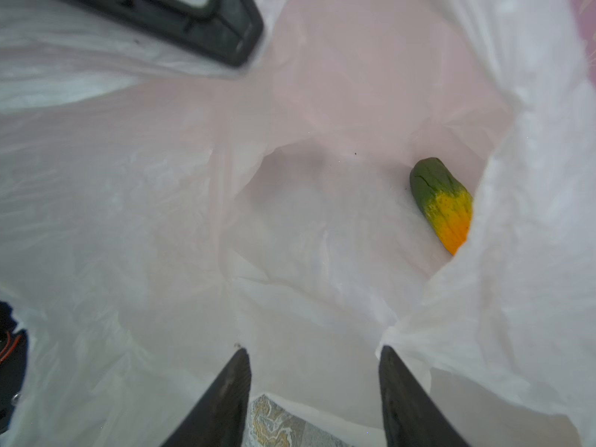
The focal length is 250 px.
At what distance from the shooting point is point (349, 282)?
26.4cm

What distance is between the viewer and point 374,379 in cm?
22.0

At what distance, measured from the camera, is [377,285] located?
26.2 centimetres

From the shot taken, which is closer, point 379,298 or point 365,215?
point 379,298

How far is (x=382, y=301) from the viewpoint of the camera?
9.98 inches

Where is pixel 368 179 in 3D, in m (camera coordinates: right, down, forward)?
(0.097, -0.056, 0.333)

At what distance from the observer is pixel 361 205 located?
0.31 m

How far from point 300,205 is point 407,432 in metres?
0.26

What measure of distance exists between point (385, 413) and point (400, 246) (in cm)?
22.3

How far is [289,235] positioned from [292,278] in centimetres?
5.0

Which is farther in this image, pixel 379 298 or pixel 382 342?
pixel 379 298

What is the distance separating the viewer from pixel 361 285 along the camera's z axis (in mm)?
262

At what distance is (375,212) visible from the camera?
30.9 cm

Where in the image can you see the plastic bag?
[108,194]

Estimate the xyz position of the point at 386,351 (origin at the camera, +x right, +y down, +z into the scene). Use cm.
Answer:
(3.0, 4.0, 8.3)

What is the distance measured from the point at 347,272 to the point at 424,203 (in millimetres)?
128

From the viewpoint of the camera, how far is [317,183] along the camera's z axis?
12.98 inches

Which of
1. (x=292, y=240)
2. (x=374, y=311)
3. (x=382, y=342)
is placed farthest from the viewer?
(x=292, y=240)
